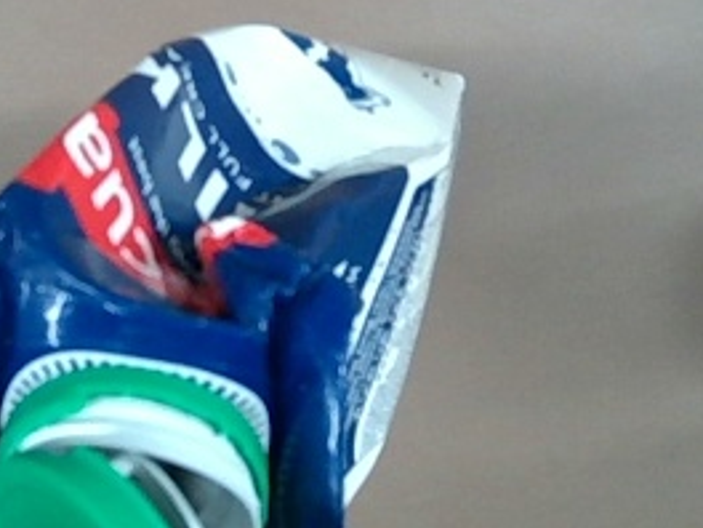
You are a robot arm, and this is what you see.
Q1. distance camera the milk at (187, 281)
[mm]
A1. About 115 mm

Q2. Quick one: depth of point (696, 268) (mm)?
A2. About 441 mm

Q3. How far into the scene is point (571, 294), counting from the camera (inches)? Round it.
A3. About 17 in

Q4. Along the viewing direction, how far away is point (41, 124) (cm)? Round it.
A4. About 38 cm

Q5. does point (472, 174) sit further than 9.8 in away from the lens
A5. Yes

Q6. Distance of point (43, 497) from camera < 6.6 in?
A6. Yes

